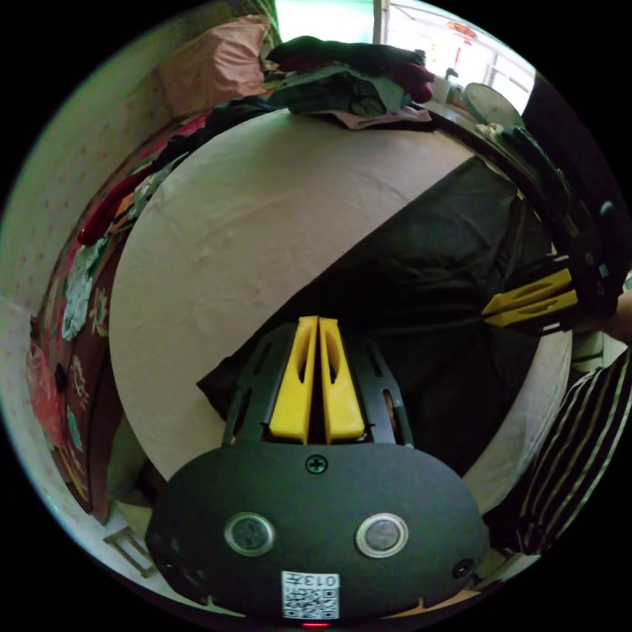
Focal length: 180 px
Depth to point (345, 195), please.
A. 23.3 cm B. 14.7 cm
A. 23.3 cm
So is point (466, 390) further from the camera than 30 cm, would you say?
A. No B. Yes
A. No
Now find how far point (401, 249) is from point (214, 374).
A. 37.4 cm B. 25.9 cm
B. 25.9 cm
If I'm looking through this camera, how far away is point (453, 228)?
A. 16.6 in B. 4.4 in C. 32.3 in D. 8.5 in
D. 8.5 in
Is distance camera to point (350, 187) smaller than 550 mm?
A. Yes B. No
A. Yes
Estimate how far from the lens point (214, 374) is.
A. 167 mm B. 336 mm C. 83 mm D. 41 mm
A. 167 mm
